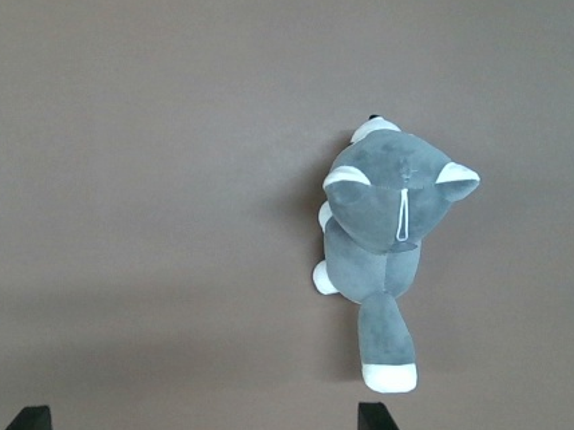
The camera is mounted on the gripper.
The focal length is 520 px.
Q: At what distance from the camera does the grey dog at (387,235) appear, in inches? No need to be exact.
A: The grey dog at (387,235) sits about 19 in away.
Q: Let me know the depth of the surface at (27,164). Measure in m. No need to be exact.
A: Approximately 0.58 m.
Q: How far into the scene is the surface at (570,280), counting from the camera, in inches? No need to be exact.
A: 26 in, roughly.
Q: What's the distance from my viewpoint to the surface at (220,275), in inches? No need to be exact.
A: Maybe 24 in.
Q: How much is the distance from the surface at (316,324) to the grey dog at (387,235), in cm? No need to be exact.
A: I get 18 cm.
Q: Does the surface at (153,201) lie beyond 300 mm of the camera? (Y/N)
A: Y.
